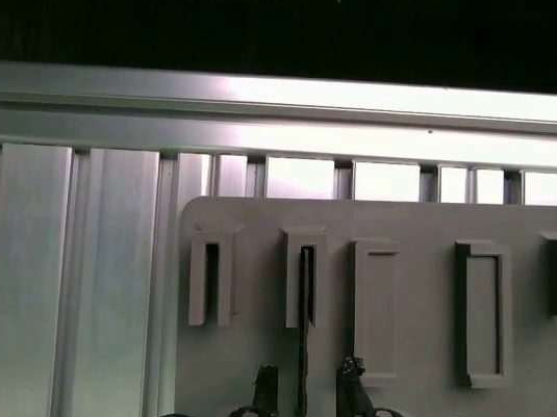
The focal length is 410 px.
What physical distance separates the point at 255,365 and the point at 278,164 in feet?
0.286

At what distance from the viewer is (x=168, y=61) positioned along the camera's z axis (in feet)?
3.047

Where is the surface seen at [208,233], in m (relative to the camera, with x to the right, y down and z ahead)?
(-0.026, 0.009, 0.156)

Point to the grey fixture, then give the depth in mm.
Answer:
(410, 219), 181 mm

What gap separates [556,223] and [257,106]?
0.144 metres

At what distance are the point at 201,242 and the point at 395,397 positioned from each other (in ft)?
0.350

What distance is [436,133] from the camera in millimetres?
190

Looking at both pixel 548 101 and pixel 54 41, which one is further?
pixel 54 41

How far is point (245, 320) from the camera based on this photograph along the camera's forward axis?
177 mm

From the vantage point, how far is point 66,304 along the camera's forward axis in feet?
0.585

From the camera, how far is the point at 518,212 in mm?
184

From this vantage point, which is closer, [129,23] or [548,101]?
[548,101]

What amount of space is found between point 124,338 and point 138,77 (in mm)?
116

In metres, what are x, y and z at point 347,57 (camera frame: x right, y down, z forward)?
(0.160, -0.353, 0.956)

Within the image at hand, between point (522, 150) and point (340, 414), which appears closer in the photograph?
point (340, 414)

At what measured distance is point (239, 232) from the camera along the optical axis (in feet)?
0.581

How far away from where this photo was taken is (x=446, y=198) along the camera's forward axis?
188 millimetres

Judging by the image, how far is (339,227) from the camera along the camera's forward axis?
17.9 cm
